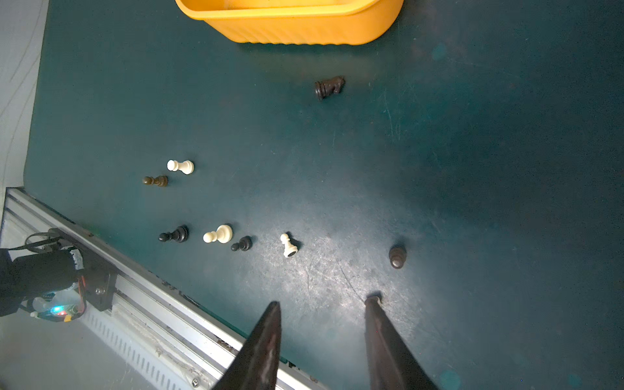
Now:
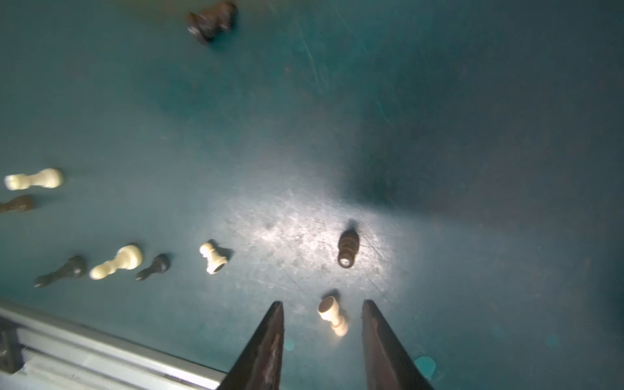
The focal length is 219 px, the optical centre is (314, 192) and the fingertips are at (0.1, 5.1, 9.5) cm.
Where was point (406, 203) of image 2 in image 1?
[448, 231]
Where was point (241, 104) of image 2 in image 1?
[335, 141]
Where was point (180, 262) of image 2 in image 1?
[261, 244]
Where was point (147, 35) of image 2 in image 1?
[283, 89]
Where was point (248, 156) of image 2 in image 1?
[331, 176]
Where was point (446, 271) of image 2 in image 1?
[476, 293]
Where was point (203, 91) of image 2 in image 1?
[310, 128]
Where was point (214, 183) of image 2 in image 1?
[301, 191]
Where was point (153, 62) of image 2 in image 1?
[282, 105]
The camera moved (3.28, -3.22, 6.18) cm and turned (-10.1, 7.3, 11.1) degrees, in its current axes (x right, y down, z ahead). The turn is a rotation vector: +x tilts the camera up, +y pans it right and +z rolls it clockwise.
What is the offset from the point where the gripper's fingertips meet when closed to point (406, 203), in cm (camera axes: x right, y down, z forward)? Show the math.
Same point in image 1: (448, 231)
Lens distortion: small, but non-square pixels can throw off triangulation
Estimated depth ≈ 15.3 cm
Right of the camera = (x − centre x) × depth ÷ focal length = (406 − 314) × 15.3 ÷ 219 = 6.4 cm
Down from the camera = (y − centre y) × depth ÷ focal length = (203 − 192) × 15.3 ÷ 219 = 0.8 cm
Offset = (right, down, depth) − fingertips = (6.4, 0.8, 15.3) − (0.1, 5.1, 9.5) = (6.3, -4.3, 5.8) cm
If I closed now, would that point be between the fingertips? no
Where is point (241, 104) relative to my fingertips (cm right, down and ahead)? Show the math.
Same point in image 1: (335, 141)
Lens distortion: small
With the camera's turn undone = (335, 141) rotated by (10.1, -7.3, -11.1) degrees = (293, 98)
Disparity in x = 293 − 241 = 52 px
Pixels from centre = 293 − 314 = -21 px
Depth = (focal length × move right − pixels from centre × move ahead) ÷ disparity = (219 × 3.28 − (-21) × 6.18) ÷ 52 = (718.32 − (-129.78)) ÷ 52 = 848.1 ÷ 52 = 16.3 cm
Right of the camera ≈ -5.4 cm
Down from the camera ≈ -6.1 cm
Offset = (right, down, depth) − fingertips = (-5.4, -6.1, 16.3) − (0.1, 5.1, 9.5) = (-5.5, -11.2, 6.8) cm
If I closed now, would that point be between the fingertips? no
